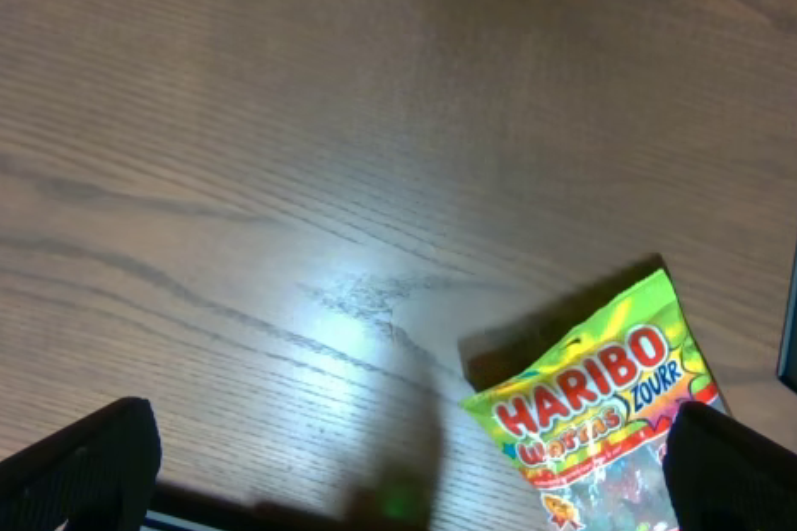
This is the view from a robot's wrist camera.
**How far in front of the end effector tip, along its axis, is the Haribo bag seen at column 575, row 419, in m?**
0.173 m.

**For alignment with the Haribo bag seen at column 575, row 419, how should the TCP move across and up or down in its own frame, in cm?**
Right 10.0 cm, down 16.9 cm.

